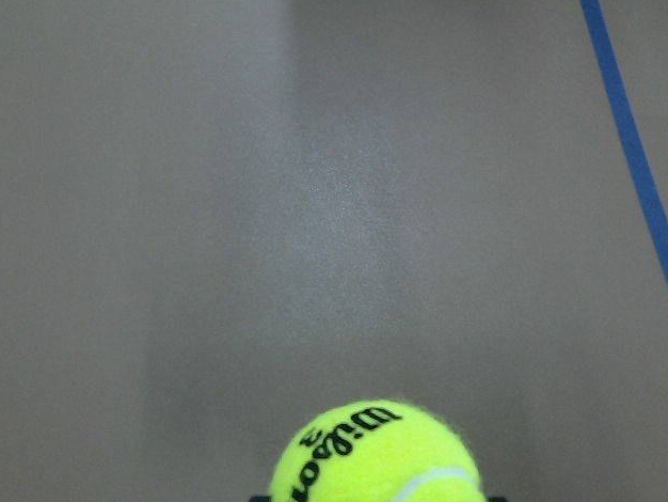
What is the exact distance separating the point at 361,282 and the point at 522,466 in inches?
3.75

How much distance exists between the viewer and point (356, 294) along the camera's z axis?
0.215 meters

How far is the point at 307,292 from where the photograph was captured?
21.5 centimetres

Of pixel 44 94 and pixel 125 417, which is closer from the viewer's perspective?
pixel 125 417

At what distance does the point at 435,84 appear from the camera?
25.8 cm

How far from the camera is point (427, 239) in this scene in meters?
0.224

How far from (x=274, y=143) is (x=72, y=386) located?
0.462 ft

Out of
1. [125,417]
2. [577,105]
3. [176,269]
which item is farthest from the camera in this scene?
[577,105]

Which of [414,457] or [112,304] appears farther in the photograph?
[112,304]

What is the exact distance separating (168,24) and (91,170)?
9.9 centimetres

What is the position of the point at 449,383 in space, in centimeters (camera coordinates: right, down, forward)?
(4.7, 5.4, 19.9)

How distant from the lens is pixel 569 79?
10.15 inches

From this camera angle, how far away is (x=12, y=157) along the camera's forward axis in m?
0.245

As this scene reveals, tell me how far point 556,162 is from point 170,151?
0.623 ft

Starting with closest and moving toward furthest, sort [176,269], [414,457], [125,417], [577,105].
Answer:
1. [414,457]
2. [125,417]
3. [176,269]
4. [577,105]

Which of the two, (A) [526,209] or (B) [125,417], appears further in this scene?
(A) [526,209]

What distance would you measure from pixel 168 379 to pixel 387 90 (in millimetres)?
176

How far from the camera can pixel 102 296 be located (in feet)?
0.710

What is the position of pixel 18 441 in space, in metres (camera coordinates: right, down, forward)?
(-0.124, 0.075, 0.194)

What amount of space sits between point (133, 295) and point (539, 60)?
0.778 ft

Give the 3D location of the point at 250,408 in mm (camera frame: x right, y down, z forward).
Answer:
(-33, 63, 197)

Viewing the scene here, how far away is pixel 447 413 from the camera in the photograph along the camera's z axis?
195mm

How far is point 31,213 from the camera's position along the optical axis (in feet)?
0.764
